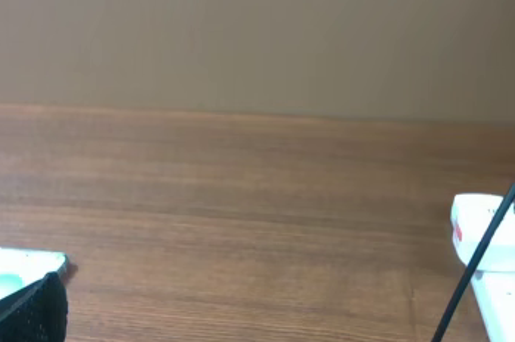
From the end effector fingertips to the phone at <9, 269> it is 34.7cm.
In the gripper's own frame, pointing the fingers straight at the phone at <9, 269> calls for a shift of 21.8cm to the left and 17.3cm down.
